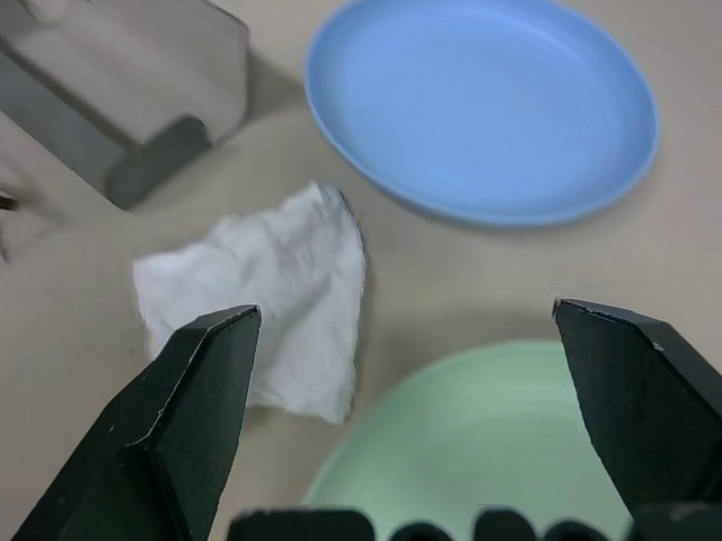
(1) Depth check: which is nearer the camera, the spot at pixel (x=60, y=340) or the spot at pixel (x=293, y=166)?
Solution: the spot at pixel (x=60, y=340)
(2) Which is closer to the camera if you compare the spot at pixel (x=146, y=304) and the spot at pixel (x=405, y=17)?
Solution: the spot at pixel (x=146, y=304)
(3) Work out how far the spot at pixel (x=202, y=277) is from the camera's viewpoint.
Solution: 0.181 m
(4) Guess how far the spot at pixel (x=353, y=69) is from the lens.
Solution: 0.252 m
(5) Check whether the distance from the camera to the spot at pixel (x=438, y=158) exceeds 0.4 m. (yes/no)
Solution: no
